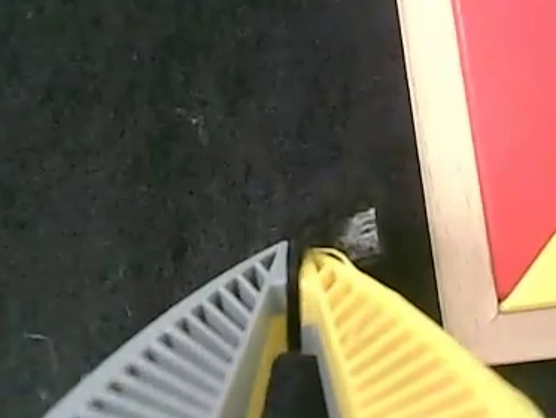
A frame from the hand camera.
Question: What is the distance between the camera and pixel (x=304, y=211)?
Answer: 14.1 cm, roughly.

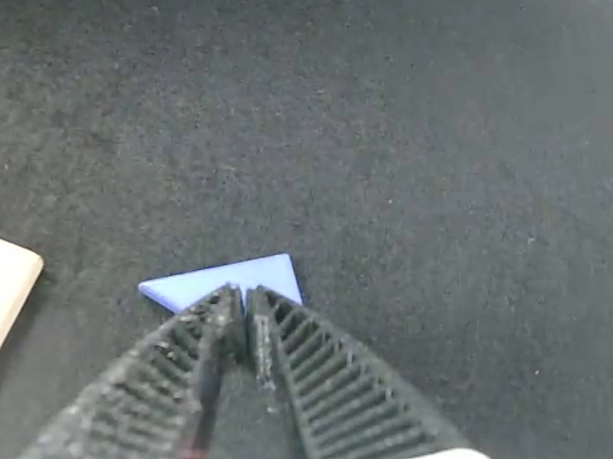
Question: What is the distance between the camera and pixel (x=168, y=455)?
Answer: 8.4 cm, roughly.

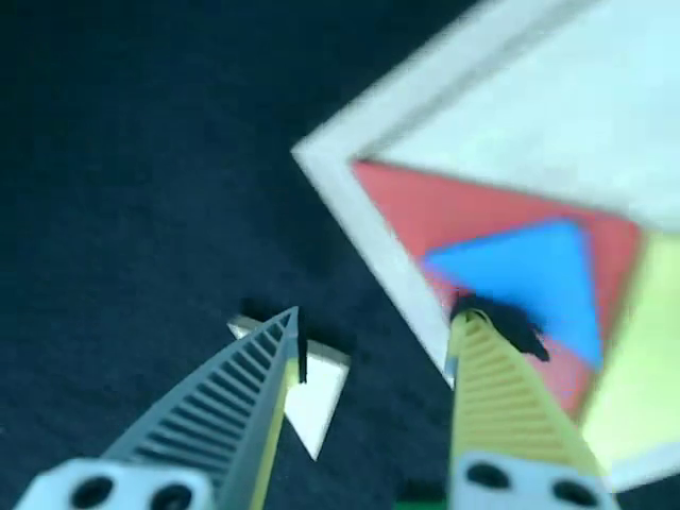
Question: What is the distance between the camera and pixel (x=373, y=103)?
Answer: 11.2 cm, roughly.

